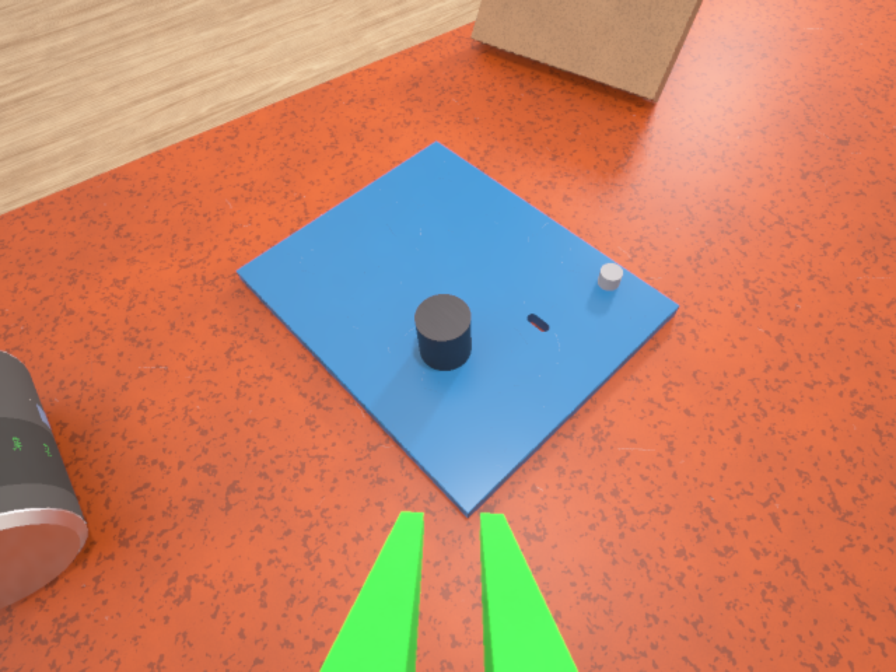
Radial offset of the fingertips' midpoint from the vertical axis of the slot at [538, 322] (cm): 15.9
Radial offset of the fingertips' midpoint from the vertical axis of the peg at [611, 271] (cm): 20.2
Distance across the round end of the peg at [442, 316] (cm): 3.0
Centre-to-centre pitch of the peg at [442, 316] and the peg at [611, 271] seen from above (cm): 10.9
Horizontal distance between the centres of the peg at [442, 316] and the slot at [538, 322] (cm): 5.6
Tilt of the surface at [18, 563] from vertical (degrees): 0
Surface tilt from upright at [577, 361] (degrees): 90
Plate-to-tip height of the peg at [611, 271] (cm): 1.0
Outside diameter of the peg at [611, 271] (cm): 1.3
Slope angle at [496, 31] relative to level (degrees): 53
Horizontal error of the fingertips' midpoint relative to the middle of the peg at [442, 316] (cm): 13.6
